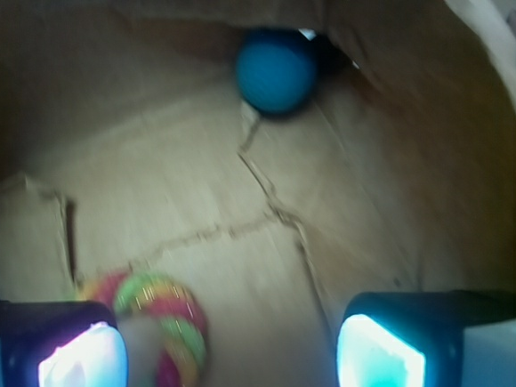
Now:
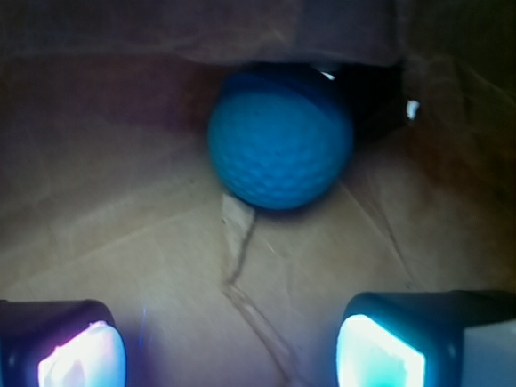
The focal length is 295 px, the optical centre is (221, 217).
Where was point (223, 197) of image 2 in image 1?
[242, 103]
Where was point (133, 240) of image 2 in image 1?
[189, 125]
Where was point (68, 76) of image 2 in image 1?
[164, 28]
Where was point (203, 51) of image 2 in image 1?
[236, 20]
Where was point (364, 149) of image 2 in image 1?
[329, 80]
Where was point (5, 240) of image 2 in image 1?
[118, 120]
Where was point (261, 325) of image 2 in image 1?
[256, 173]
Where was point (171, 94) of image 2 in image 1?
[215, 40]
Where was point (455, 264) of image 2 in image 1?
[375, 152]
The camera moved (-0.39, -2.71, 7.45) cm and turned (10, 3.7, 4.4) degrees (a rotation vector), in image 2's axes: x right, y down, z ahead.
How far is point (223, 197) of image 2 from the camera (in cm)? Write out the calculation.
In image 1: (242, 103)
Lens distortion: small
Without the rotation = (242, 103) rotated by (-10, -3.7, -4.4) degrees = (216, 159)
Parallax in y = 159 - 197 = -38 px
Pixels from centre = 159 - 217 = -58 px
Depth = (focal length * move down - pixels from centre * move ahead) / parallax = (295 * (-2.71) - (-58) * 7.45) / (-38) = (-799.45 - (-432.1)) / (-38) = -367.35 / (-38) = 9.7 cm
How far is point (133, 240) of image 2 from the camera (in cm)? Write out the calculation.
In image 1: (189, 125)
Lens distortion: small
Without the rotation = (189, 125) rotated by (-10, -3.7, -4.4) degrees = (166, 182)
Parallax in y = 182 - 240 = -58 px
Pixels from centre = 182 - 217 = -35 px
Depth = (focal length * move down - pixels from centre * move ahead) / parallax = (295 * (-2.71) - (-35) * 7.45) / (-58) = (-799.45 - (-260.75)) / (-58) = -538.7 / (-58) = 9.3 cm
